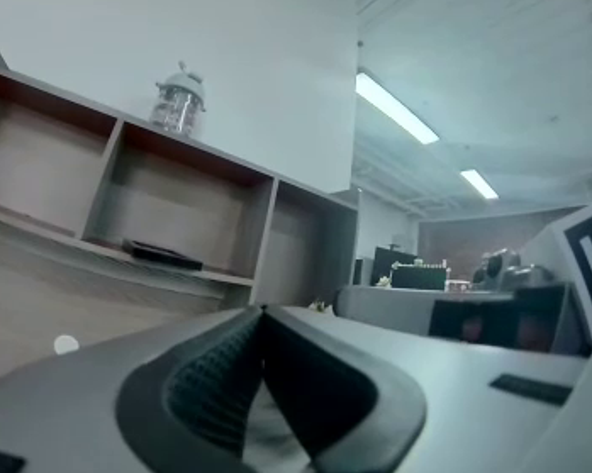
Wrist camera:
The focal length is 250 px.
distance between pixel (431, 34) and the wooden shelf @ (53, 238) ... 2.369 m
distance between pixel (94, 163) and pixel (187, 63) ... 0.334 m
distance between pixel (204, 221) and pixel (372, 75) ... 1.671 m
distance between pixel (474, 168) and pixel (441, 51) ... 1.614 m
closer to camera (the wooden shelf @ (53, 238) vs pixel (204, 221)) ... The wooden shelf @ (53, 238)
